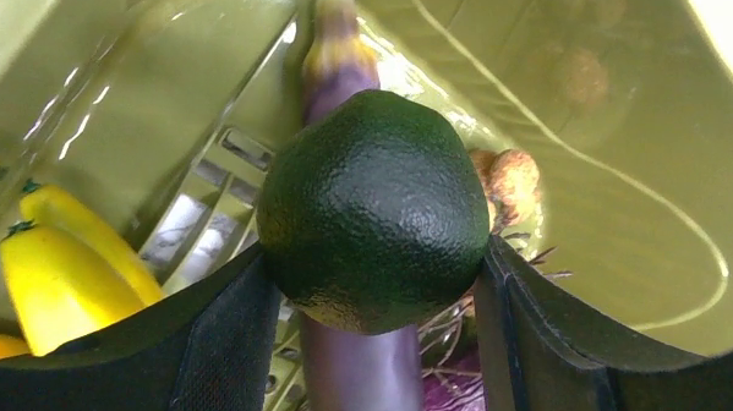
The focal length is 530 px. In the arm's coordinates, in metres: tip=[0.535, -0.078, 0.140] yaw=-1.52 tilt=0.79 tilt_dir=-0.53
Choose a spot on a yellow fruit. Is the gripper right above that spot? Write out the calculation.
Yellow fruit: pixel (74, 295)
Going straight down, the gripper lands at: (278, 175)
Error right in the picture ≈ -0.077 m
Error up in the picture ≈ -0.010 m
Picture right, in the arm's axes = (cos(yaw), sin(yaw)) = (cos(-1.52), sin(-1.52)) = (0.051, -0.999)
Picture up, in the arm's axes = (-sin(yaw), cos(yaw)) = (0.999, 0.051)
Move = error right × picture right + error up × picture up = -0.077 × (0.051, -0.999) + (-0.010) × (0.999, 0.051) = (-0.014, 0.076) m
New position = tip + move = (0.535, -0.078) + (-0.014, 0.076) = (0.521, -0.002) m
Distance to move = √((-0.014)² + 0.076²) = 0.077 m
Lined up (within 0.02 m)? 0.077 ≥ 0.02, so no
